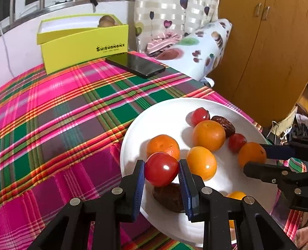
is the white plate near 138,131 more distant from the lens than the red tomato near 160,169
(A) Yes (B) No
(A)
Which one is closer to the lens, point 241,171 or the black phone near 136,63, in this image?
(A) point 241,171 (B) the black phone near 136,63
(A)
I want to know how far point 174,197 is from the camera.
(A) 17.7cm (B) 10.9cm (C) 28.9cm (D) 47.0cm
(B)
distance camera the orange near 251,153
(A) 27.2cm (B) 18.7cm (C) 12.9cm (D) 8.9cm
(C)
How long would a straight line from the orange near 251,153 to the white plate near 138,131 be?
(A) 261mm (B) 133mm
(B)
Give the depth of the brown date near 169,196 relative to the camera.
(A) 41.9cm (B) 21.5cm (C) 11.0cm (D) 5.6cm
(C)
